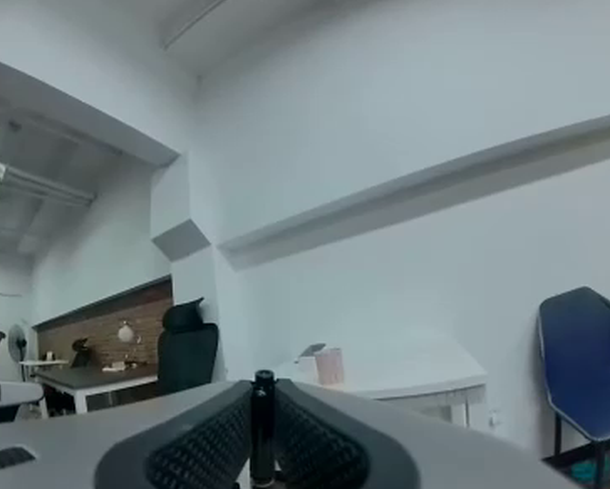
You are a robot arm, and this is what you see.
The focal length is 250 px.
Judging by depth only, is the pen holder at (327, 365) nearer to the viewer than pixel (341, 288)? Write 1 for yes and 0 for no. 1
